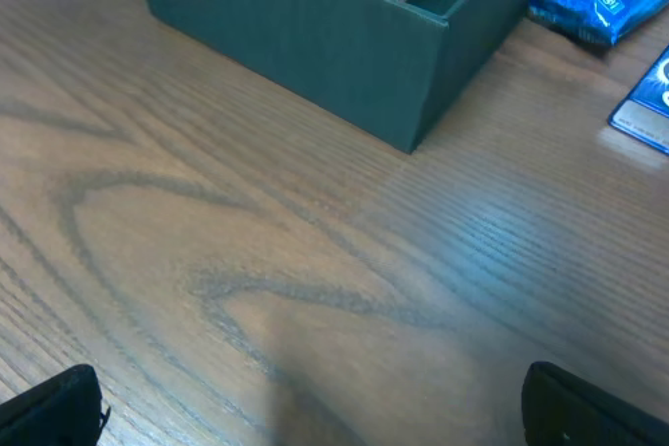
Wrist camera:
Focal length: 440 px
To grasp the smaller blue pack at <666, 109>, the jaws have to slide right.
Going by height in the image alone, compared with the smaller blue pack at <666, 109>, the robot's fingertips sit lower.
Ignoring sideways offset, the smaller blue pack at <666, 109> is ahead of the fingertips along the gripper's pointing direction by 6 inches.
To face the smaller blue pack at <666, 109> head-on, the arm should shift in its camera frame up.
